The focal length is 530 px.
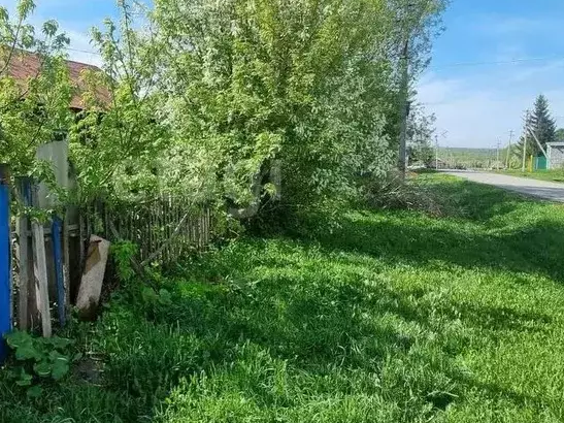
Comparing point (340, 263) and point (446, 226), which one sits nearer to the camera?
point (340, 263)

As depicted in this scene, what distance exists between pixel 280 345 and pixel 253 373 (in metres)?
0.69

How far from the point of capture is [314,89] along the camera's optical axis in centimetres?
923

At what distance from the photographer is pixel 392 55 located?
18901 mm

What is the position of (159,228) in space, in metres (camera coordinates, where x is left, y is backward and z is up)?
(1.49, -6.35, -0.20)

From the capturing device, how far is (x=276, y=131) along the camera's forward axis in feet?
29.5

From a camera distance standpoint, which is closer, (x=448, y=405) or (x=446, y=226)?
(x=448, y=405)

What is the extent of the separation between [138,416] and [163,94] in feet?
21.9

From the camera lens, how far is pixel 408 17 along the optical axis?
18.9 meters

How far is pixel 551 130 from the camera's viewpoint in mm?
80217

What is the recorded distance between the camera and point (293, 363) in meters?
4.01

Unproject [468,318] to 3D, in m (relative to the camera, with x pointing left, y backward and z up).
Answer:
(-1.81, -5.73, -1.04)

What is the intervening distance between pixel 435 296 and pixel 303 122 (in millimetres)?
3947

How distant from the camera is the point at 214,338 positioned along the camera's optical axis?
423 centimetres

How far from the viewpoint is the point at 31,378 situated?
3.41 m

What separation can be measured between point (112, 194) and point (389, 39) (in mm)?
14930

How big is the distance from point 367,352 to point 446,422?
3.50 feet

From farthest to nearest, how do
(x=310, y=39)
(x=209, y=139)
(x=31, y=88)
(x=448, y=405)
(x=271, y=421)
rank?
(x=310, y=39), (x=209, y=139), (x=31, y=88), (x=448, y=405), (x=271, y=421)

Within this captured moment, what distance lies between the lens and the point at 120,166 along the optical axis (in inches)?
212

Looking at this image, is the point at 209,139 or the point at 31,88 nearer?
the point at 31,88

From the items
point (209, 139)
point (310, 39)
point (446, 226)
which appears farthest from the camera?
point (446, 226)

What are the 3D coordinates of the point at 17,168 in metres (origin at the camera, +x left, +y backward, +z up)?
(2.32, -4.39, 0.37)

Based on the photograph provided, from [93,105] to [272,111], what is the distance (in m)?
3.51
